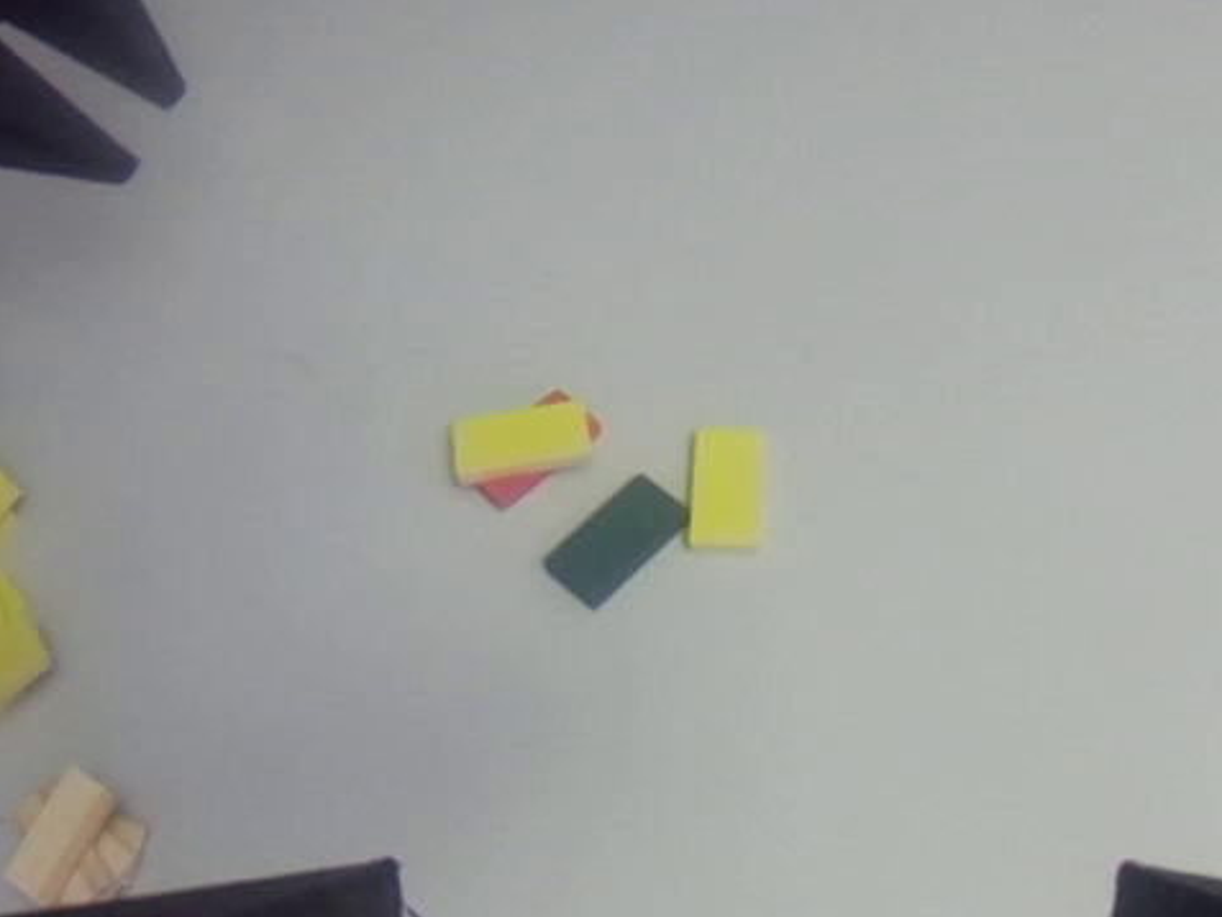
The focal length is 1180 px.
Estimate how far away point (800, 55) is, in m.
0.468
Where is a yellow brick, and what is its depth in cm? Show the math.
Pixel: (526, 436)
Opposite edges: (453, 453), (586, 429)
Size in the image = sqrt((586 - 453)^2 + (453 - 429)^2) = 135 px
Actual size: about 4.2 cm
Depth = focal length * actual size / size in the image = 1180 * 4.2 / 135 = 36.7 cm
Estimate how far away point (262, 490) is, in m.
0.356
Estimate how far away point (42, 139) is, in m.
0.219
